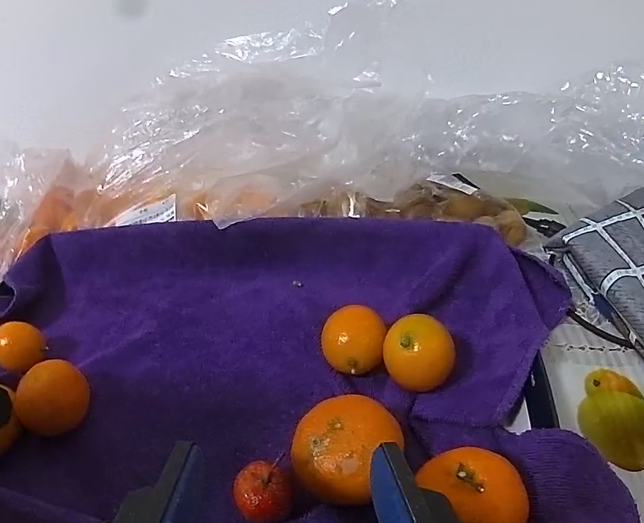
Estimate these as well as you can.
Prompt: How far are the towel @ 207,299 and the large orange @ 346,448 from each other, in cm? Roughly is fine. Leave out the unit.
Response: 15

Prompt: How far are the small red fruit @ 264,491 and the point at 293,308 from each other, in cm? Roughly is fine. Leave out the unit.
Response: 12

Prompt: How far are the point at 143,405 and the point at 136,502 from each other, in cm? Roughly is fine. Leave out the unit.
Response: 13

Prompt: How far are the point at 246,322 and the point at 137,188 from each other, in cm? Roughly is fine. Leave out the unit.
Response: 15

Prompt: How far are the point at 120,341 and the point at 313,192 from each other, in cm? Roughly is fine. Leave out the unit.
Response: 15

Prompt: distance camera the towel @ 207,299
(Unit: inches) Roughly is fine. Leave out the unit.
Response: 10

